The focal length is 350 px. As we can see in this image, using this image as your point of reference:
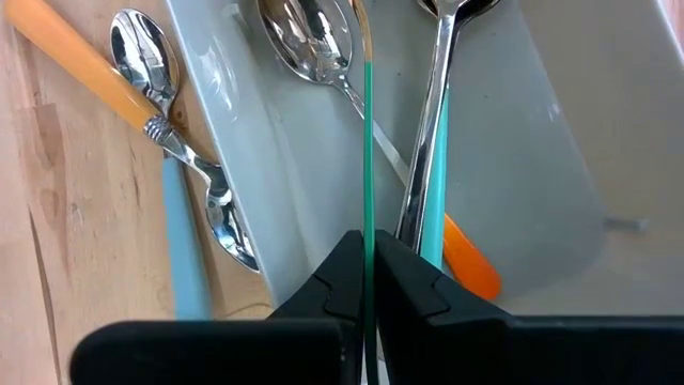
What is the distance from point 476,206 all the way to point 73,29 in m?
0.213

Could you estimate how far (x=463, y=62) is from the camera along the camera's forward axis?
16.1cm

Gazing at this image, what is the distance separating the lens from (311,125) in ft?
0.543

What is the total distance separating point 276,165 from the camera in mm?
164

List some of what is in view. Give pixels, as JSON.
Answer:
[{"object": "thin green rod", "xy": [368, 150]}]

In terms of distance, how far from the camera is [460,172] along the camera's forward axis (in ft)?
0.526

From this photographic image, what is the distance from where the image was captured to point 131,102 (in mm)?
162

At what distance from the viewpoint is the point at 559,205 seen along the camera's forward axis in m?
0.158

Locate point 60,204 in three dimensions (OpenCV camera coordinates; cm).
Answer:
(-13.9, 0.7, 17.1)

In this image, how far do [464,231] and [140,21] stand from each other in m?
0.176

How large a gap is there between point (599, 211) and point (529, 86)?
0.065 meters

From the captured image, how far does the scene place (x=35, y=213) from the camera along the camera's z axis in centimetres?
17.1

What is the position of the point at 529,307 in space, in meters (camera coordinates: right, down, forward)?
(0.086, 0.053, 0.157)

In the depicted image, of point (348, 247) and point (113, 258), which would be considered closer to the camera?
point (348, 247)

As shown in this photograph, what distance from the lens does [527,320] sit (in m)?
0.037

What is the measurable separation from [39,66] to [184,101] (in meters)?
0.078
